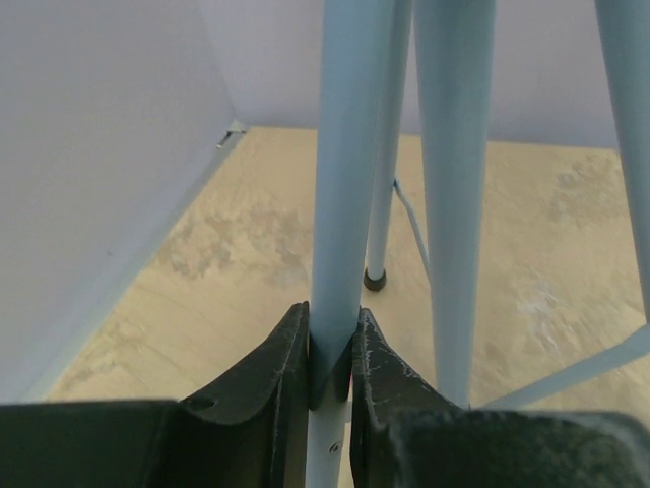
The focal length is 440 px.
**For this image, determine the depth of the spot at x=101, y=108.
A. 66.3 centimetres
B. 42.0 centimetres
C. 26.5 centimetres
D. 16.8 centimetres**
B

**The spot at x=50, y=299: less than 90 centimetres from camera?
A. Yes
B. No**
A

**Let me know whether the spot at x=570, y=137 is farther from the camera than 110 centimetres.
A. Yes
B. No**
B

